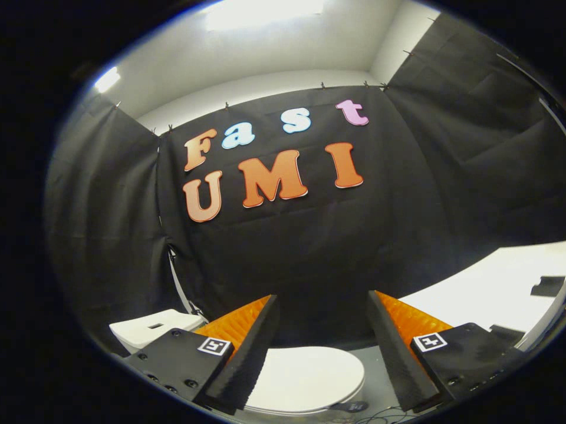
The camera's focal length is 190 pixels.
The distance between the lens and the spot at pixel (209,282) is 1.25 meters.
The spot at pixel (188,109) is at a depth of 1.54 meters.
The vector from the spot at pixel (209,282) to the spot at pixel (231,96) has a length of 1.80 meters.
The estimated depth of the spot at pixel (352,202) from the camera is 1.06 meters.
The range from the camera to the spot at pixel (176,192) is 1.35 meters.
